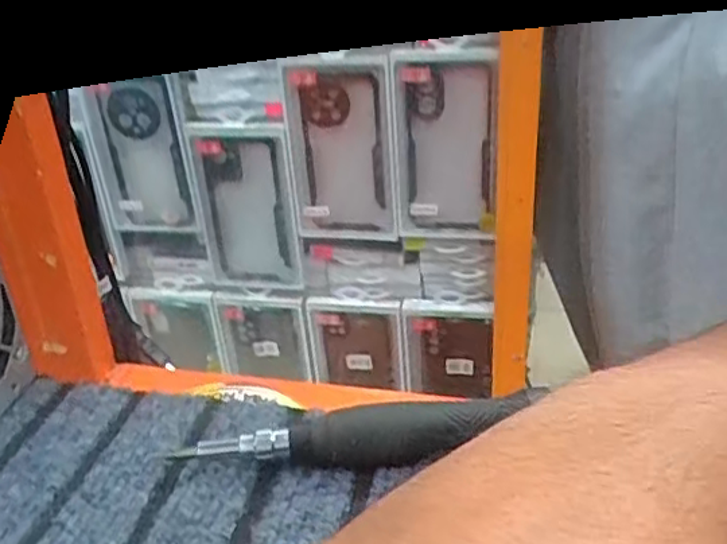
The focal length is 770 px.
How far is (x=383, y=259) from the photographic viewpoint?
844 millimetres

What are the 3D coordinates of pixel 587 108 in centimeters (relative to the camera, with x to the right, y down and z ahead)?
(20.1, -14.7, 69.0)

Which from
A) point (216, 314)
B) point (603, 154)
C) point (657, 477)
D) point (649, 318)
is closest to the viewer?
point (657, 477)

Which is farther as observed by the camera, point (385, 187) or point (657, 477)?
point (385, 187)

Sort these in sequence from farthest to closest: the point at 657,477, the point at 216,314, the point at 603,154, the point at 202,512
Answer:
the point at 216,314 > the point at 603,154 > the point at 202,512 > the point at 657,477

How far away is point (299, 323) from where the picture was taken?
0.886 meters

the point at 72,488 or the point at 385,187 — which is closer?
the point at 72,488

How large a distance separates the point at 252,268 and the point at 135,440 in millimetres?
568

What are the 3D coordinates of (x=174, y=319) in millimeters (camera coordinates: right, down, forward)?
(-226, 57, 920)

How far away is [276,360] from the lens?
0.922 meters

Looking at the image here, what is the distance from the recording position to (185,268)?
2.899ft

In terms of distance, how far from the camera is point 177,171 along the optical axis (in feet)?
2.669

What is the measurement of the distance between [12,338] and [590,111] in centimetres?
53.1

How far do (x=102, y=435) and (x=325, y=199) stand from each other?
0.512 m

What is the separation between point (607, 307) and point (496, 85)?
0.287 meters

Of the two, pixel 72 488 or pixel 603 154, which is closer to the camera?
pixel 72 488

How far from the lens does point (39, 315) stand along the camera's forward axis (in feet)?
1.071

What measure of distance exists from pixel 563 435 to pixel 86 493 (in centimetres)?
20.7

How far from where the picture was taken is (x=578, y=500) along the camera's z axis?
0.392 ft

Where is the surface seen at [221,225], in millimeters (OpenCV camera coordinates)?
(-155, -51, 842)

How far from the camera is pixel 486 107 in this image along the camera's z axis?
0.723m

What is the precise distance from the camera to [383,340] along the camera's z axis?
881 millimetres

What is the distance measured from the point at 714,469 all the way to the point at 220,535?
0.182 m
